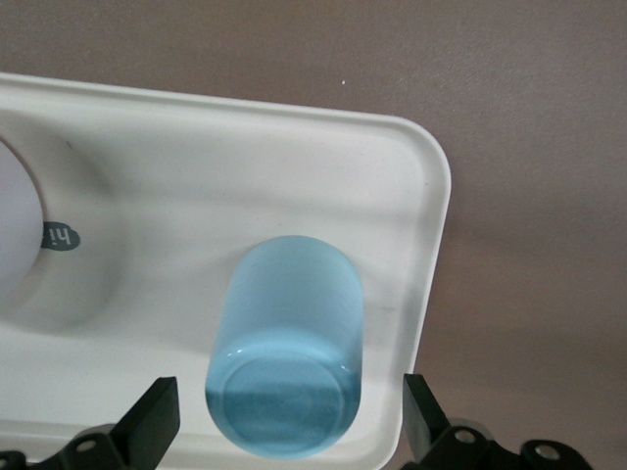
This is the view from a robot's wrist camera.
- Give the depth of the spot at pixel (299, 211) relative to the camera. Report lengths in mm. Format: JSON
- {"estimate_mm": 193}
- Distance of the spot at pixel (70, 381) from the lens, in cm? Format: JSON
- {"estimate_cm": 22.1}
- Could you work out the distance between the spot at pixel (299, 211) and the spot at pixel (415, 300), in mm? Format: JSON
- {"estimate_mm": 81}
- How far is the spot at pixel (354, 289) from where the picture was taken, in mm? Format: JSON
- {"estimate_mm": 190}
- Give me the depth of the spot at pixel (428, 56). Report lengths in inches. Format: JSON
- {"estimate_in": 6.9}
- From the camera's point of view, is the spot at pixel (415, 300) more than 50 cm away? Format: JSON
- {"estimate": false}
